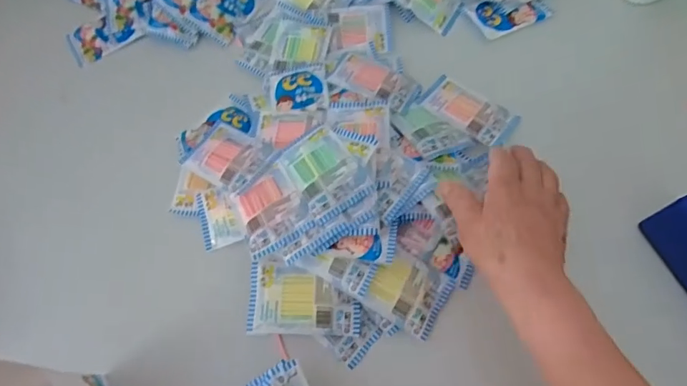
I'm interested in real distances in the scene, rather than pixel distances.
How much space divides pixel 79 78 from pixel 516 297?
0.555 metres

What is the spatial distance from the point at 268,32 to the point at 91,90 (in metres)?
0.233

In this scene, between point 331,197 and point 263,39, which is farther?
point 263,39

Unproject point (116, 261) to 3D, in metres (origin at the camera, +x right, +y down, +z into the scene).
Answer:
(-0.282, 0.085, 0.555)

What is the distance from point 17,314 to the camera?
471 millimetres

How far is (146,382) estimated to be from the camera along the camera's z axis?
0.560m

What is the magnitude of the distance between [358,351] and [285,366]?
0.250 feet

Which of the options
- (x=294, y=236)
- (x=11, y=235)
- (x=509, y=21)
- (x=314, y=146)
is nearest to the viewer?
(x=294, y=236)

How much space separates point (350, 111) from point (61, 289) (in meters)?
0.384

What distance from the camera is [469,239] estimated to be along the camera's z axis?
0.364 m

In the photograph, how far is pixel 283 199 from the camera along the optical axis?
1.370ft

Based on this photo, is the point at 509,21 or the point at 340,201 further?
the point at 509,21

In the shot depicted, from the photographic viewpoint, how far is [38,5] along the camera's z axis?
0.607 m

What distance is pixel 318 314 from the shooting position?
410 millimetres

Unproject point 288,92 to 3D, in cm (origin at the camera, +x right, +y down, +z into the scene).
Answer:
(-6.2, -11.3, 50.2)

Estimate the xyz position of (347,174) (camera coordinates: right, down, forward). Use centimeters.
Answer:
(0.4, -1.7, 40.9)

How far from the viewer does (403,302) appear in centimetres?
40.9

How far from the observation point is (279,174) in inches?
17.23

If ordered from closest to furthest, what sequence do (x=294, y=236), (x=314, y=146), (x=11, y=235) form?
(x=294, y=236) → (x=314, y=146) → (x=11, y=235)

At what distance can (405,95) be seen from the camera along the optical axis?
505 mm

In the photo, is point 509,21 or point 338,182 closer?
point 338,182

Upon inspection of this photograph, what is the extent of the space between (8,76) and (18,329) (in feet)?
1.026

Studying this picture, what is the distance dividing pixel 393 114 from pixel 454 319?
0.223 metres
